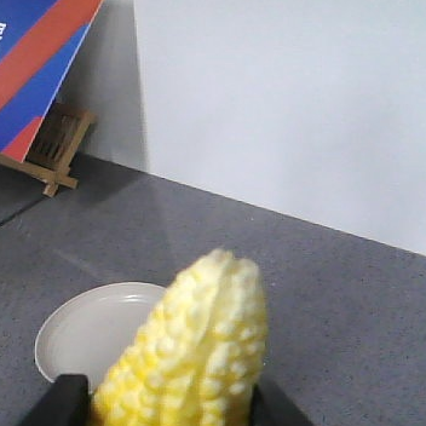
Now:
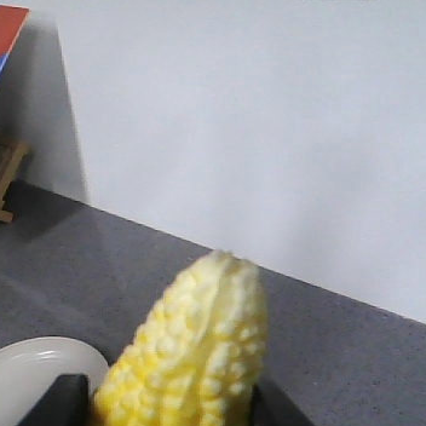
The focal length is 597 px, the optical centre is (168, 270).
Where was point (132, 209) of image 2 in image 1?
[193, 175]
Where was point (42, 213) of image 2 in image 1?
[105, 180]
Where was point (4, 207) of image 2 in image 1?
[69, 173]
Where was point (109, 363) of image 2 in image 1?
hidden
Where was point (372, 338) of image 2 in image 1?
out of view
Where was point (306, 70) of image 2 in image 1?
[378, 34]
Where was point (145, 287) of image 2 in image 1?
[212, 242]
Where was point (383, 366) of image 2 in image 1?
out of view
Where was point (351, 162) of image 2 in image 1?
[417, 120]
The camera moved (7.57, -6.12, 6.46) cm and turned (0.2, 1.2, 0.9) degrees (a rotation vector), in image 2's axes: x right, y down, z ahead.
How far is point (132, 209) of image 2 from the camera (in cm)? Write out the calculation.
Match in image 1: (193, 175)
Lens distortion: small
Corrected for the turn = (193, 175) rotated by (-0.2, -1.2, -0.9) degrees = (179, 177)
Shift in x = 179 − 132 = 47 px
Pixels from centre = 179 − 168 = 11 px
Depth = (focal length × move right − pixels from centre × move ahead) ÷ shift = (597 × 7.57 − 11 × 6.46) ÷ 47 = (4519.29 − 71.06) ÷ 47 = 4448.23 ÷ 47 = 94.6 cm
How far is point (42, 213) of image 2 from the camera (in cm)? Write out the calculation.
Match in image 1: (105, 180)
Lens distortion: small
Corrected for the turn = (105, 180) rotated by (-0.2, -1.2, -0.9) degrees = (91, 183)
Shift in x = 91 − 42 = 49 px
Pixels from centre = 91 − 168 = -77 px
Depth = (focal length × move right − pixels from centre × move ahead) ÷ shift = (597 × 7.57 − (-77) × 6.46) ÷ 49 = (4519.29 − (-497.42)) ÷ 49 = 5016.71 ÷ 49 = 102.4 cm
